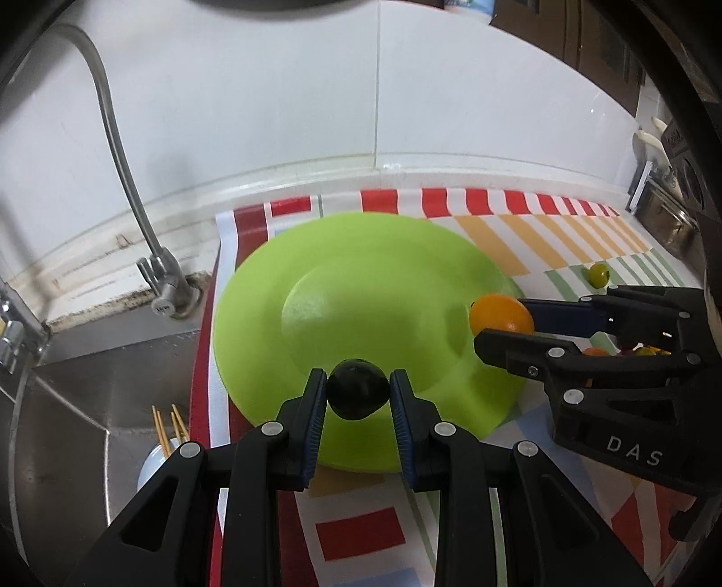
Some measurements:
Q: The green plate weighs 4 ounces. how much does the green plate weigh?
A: 4 ounces
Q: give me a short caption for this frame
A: Two black grippers hold small round items near a green plate on a patterned cloth beside a kitchen sink.
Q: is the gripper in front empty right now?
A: No, it's holding a dark round object between its fingertips.
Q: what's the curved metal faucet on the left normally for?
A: It's for running water into the sink.
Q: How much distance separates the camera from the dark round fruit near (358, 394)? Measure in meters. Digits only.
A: 0.110
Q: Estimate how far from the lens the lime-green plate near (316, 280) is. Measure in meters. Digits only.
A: 0.213
